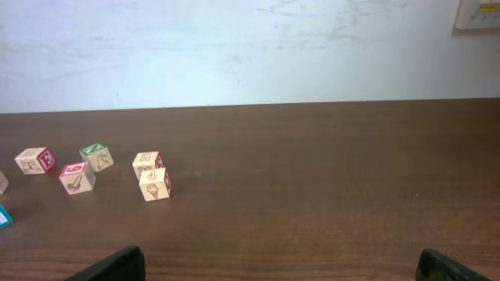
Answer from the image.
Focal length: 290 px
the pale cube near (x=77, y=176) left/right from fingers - 27.2 cm to the left
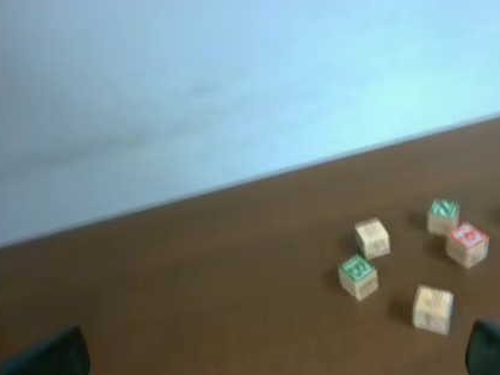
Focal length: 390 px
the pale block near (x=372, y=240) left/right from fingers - 10.9 cm to the right
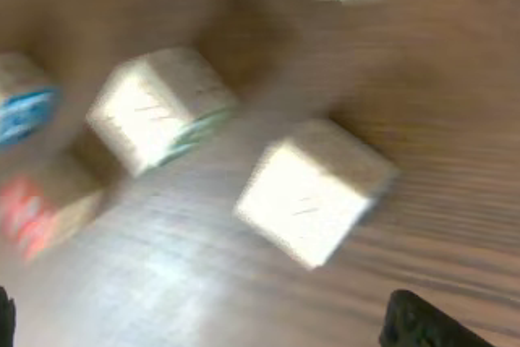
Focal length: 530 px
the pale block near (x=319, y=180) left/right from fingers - 3.6 cm to the right
